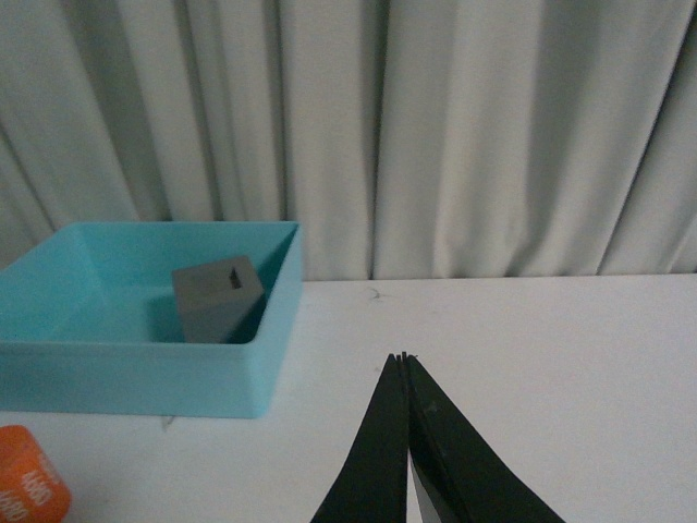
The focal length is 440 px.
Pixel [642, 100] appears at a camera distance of 45.6 cm.
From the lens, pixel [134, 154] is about 53.6 cm away.
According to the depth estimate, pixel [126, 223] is 56.8 cm from the camera.
